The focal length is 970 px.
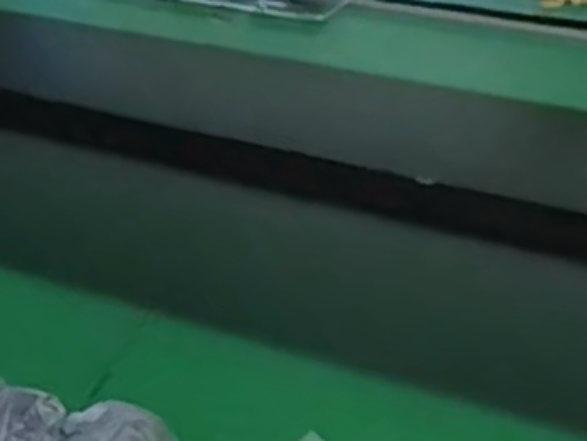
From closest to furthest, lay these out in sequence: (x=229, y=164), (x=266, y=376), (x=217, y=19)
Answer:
(x=266, y=376), (x=229, y=164), (x=217, y=19)

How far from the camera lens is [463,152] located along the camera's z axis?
41.50 inches

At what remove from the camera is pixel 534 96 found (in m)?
0.997

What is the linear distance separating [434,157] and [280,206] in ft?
1.120

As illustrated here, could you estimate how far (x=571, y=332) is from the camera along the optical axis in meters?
0.722

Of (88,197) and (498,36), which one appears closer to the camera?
(88,197)

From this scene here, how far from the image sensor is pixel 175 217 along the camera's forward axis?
2.551 ft

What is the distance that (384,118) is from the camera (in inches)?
41.20

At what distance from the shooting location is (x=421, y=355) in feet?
2.489

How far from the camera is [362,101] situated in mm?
1038

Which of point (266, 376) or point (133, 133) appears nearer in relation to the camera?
point (266, 376)

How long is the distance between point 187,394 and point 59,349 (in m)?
0.103

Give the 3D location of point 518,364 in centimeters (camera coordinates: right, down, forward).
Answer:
(16.4, 10.7, 73.4)

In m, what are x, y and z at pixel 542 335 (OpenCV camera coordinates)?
(0.179, 0.085, 0.728)

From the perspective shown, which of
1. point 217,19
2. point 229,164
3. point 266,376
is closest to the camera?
point 266,376

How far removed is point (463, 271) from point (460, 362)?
0.069 m

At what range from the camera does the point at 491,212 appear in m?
0.739

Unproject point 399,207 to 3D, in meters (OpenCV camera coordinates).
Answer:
(0.079, -0.009, 0.754)

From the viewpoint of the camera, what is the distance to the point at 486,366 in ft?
2.429

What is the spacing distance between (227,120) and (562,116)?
0.345 metres

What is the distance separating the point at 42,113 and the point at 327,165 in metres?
0.237

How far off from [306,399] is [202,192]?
26.0 centimetres

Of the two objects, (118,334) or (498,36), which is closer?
(118,334)
